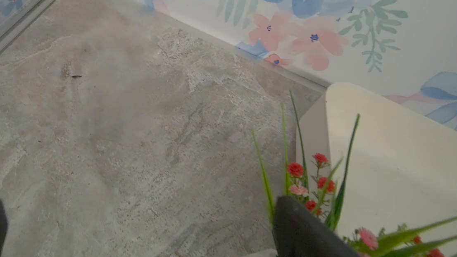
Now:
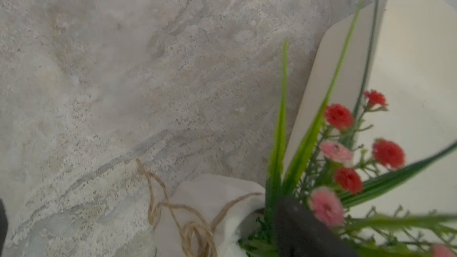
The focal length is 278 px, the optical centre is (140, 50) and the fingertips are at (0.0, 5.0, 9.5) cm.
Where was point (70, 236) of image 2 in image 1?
out of view
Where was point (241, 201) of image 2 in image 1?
out of view
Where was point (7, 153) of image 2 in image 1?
out of view
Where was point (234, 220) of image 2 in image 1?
out of view
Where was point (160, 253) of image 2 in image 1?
out of view
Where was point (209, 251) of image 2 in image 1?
out of view
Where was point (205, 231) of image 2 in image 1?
out of view
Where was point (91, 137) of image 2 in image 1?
[135, 239]
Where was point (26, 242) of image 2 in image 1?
out of view
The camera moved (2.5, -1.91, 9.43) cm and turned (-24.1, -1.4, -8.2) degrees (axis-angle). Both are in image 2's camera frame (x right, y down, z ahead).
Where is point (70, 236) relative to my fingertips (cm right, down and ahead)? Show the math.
Same point in image 1: out of view, so can't triangulate
Estimated depth ≈ 19.4 cm
Right of the camera ≈ -4.9 cm
Down from the camera ≈ 12.2 cm
Offset = (right, down, depth) − fingertips = (-4.9, 12.2, 19.4) − (0.0, 5.0, 9.5) = (-4.9, 7.2, 9.9) cm
Between the fingers? no
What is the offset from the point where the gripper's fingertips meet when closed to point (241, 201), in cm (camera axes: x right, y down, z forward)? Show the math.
Same point in image 1: out of view, so can't triangulate
Estimated depth ≈ 15.9 cm
Right of the camera ≈ 5.8 cm
Down from the camera ≈ 8.1 cm
Offset = (right, down, depth) − fingertips = (5.8, 8.1, 15.9) − (0.0, 5.0, 9.5) = (5.8, 3.1, 6.4) cm
Between the fingers? no
